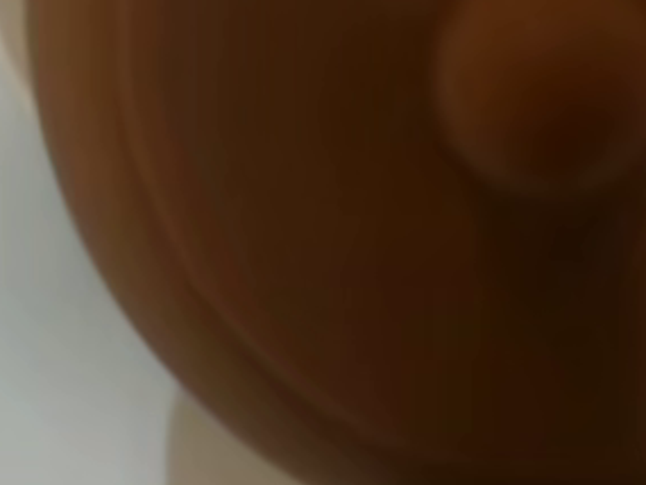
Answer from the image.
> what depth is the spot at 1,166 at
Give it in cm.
Around 32.1 cm
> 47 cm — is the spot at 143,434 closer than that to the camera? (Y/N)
Y
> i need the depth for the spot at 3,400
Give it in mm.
Around 339 mm
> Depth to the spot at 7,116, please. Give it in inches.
Around 12.4 in
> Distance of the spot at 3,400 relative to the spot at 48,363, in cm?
Around 2.0 cm
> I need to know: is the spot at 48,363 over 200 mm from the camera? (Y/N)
Y
